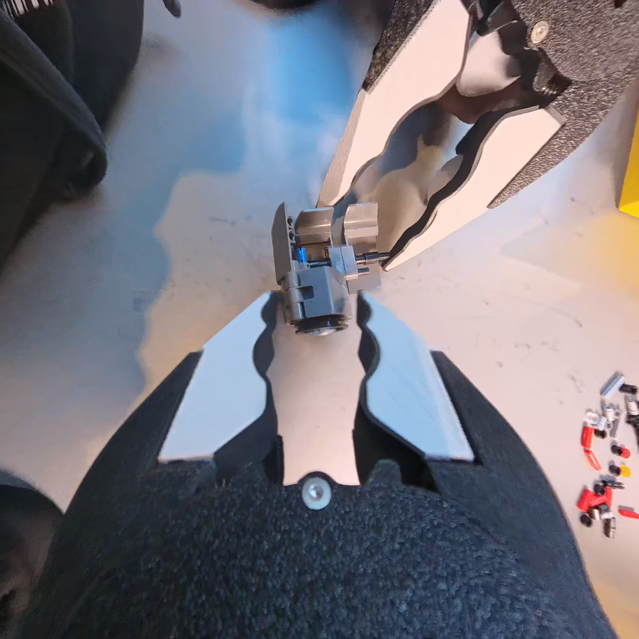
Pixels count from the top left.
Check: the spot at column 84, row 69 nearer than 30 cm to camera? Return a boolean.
True
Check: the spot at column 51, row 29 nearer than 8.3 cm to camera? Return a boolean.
False
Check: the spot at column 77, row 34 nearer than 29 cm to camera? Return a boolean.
True
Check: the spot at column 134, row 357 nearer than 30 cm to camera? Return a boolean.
True
